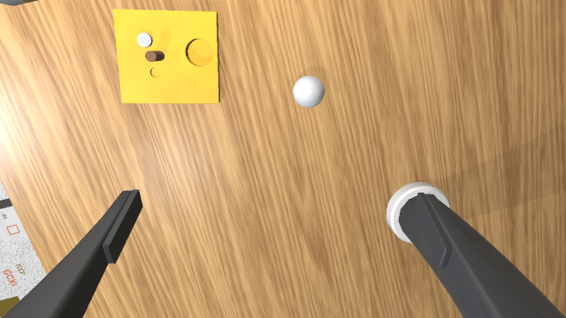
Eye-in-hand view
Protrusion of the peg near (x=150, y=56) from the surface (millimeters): 45 mm
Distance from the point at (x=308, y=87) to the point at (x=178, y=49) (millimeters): 159 mm
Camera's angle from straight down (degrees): 17°
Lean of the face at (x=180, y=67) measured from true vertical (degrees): 90°
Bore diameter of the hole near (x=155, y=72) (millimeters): 12 mm
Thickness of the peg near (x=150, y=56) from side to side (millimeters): 11 mm
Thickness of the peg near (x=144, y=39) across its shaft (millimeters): 16 mm
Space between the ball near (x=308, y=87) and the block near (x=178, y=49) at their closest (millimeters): 92 mm
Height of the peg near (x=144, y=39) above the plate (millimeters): 8 mm
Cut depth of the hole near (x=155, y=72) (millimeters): 6 mm
